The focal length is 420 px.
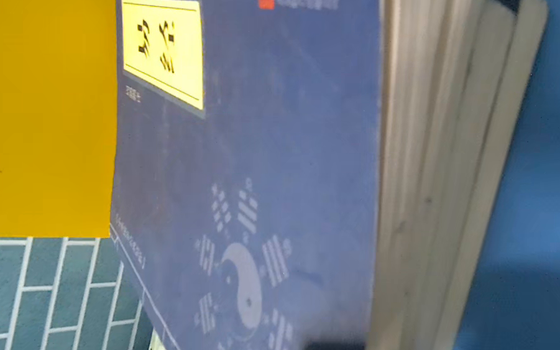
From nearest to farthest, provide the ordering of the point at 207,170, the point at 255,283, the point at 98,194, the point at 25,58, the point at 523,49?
the point at 523,49
the point at 255,283
the point at 207,170
the point at 25,58
the point at 98,194

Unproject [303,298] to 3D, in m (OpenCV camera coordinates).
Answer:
(0.006, 0.024, 0.092)

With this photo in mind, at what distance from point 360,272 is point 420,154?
2.3cm

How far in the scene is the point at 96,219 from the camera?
0.802 feet

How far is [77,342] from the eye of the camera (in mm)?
719

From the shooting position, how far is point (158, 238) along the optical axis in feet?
0.594

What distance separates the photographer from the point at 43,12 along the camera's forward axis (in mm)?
206

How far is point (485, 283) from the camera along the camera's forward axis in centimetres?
10.6

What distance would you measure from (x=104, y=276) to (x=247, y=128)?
2.198ft

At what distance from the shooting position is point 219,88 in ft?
0.415

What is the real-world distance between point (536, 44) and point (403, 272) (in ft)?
0.206

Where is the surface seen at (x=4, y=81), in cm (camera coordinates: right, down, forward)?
(-11.9, -4.0, 20.8)

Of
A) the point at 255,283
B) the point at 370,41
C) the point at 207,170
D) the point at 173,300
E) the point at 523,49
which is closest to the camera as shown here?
the point at 370,41

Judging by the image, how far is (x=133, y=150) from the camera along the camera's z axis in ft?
0.681

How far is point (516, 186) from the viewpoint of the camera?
0.327 ft

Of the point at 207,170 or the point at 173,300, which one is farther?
the point at 173,300

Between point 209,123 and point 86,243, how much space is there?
24.33 inches

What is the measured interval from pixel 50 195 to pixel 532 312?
0.719 feet

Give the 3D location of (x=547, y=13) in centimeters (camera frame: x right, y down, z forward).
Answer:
(6.8, -3.8, 9.4)

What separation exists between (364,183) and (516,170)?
5.3 centimetres

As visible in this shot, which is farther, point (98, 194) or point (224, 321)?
point (98, 194)

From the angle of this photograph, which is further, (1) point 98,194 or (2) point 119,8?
(1) point 98,194

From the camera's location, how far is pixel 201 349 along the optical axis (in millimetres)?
142
